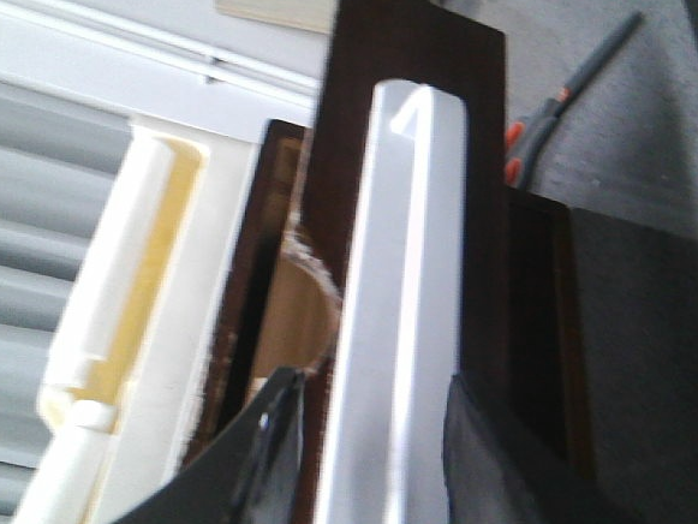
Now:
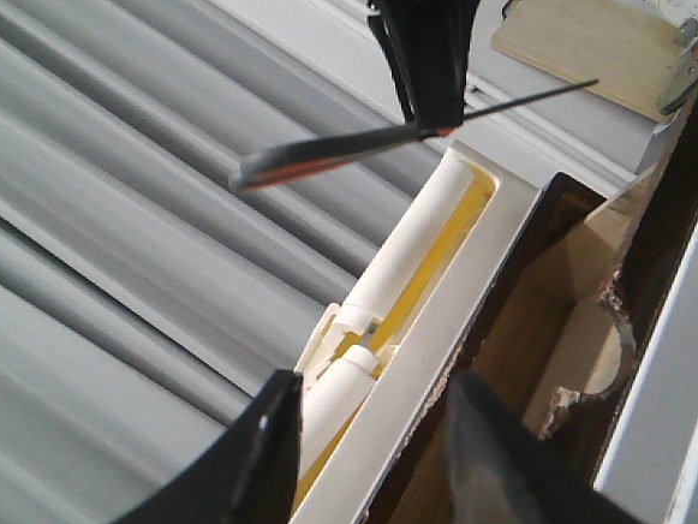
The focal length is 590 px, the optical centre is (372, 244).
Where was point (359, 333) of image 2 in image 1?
[80, 385]
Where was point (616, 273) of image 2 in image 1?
[295, 216]
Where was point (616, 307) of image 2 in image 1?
[305, 255]
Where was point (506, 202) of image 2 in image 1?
[221, 169]
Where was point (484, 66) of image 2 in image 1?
[216, 33]
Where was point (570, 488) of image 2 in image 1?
on the gripper
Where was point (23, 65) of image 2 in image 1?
out of view
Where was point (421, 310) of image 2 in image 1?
[151, 328]
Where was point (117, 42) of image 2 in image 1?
out of view
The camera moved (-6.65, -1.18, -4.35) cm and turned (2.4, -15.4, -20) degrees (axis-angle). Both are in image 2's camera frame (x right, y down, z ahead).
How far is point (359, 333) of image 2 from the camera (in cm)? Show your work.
Same point in image 1: (80, 385)
Lens distortion: small
Corrected for the turn = (80, 385) rotated by (-2.4, 15.4, 20) degrees = (223, 323)
Parallax in x = 223 - 359 = -136 px
Pixels from centre = 223 - 372 = -149 px
Depth = (focal length * move right - pixels from centre * move ahead) / parallax = (590 * (-6.65) - (-149) * (-4.35)) / (-136) = (-3923.5 - 648.15) / (-136) = -4571.65 / (-136) = 33.6 cm
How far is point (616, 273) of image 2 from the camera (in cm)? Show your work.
Same point in image 1: (295, 216)
Lens distortion: small
Corrected for the turn = (295, 216) rotated by (-2.4, 15.4, 20) degrees = (461, 243)
Parallax in x = 461 - 616 = -155 px
Pixels from centre = 461 - 372 = 89 px
Depth = (focal length * move right - pixels from centre * move ahead) / parallax = (590 * (-6.65) - 89 * (-4.35)) / (-155) = (-3923.5 - (-387.15)) / (-155) = -3536.35 / (-155) = 22.8 cm
